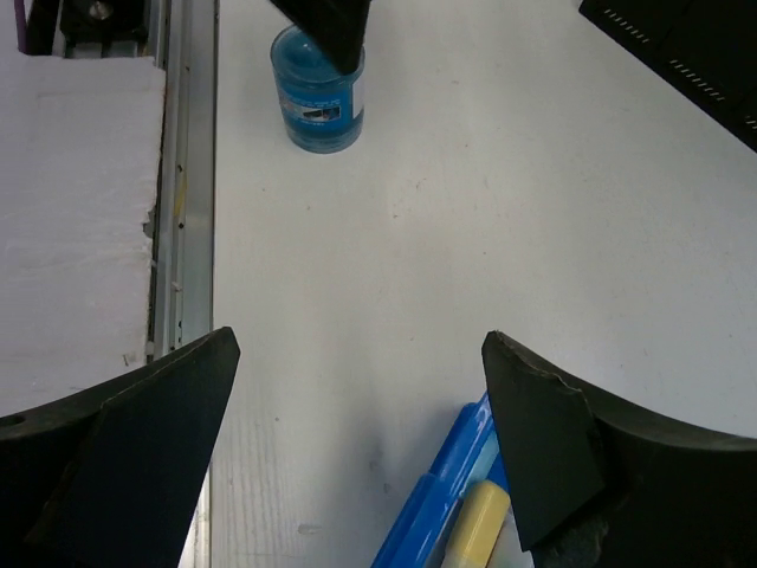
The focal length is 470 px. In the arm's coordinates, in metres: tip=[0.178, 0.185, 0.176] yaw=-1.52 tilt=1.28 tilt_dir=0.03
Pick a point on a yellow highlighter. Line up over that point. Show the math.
Yellow highlighter: at (471, 541)
Spot straight below the gripper: (349, 412)
Error right in the image: about 0.067 m
Error up in the image: about -0.070 m
Image right, in the arm's axes = (cos(yaw), sin(yaw)) = (cos(-1.52), sin(-1.52)) = (0.051, -0.999)
Image up, in the arm's axes = (-sin(yaw), cos(yaw)) = (0.999, 0.051)
Move = error right * image right + error up * image up = 0.067 * (0.051, -0.999) + (-0.070) * (0.999, 0.051) = (-0.067, -0.071) m
Goal = tip + move = (0.178, 0.185) + (-0.067, -0.071) = (0.111, 0.114) m
Distance to move = sqrt((-0.067)^2 + (-0.071)^2) = 0.098 m
Lined up already (within 0.02 m)? 0.098 >= 0.02, so no
